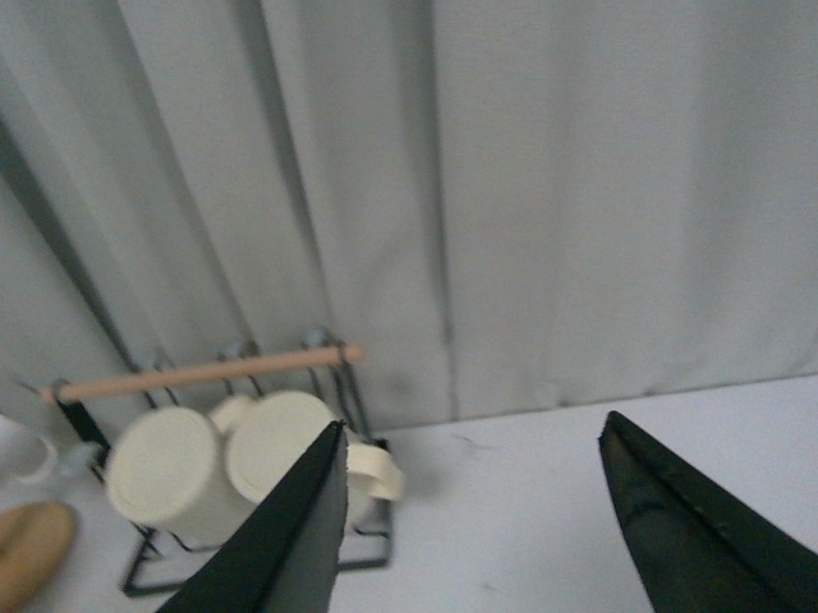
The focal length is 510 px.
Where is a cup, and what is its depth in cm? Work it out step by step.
Position in the image: (166, 478)
Opposite edges: (178, 408), (181, 534)
Apparent size = √((181 - 178)² + (534 - 408)²) = 126 px
Actual size ≈ 8.2 cm
Distance = focal length × actual size / apparent size = 510 × 8.2 / 126 = 33.2 cm
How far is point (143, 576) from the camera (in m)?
0.428
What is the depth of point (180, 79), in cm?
30.0
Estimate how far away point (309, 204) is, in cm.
34.0
